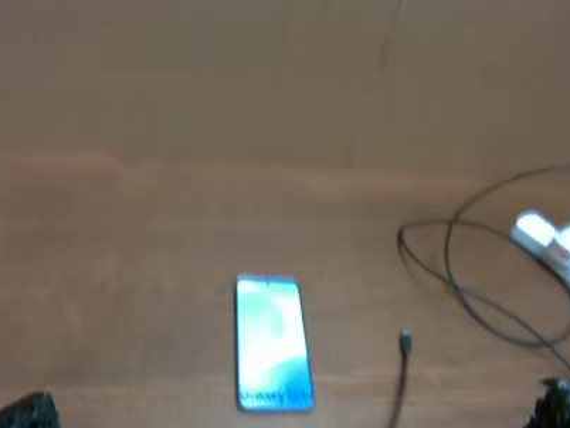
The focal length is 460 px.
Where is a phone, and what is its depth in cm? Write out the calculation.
Pixel: (271, 338)
Opposite edges: (237, 344), (307, 342)
Size in pixels = sqrt((307 - 237)^2 + (344 - 342)^2) = 70 px
Real size ≈ 7.4 cm
Depth = focal length * real size / size in pixels = 460 * 7.4 / 70 = 48.6 cm
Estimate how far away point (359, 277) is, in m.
0.582
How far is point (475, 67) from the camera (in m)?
0.676
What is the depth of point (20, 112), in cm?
60.6
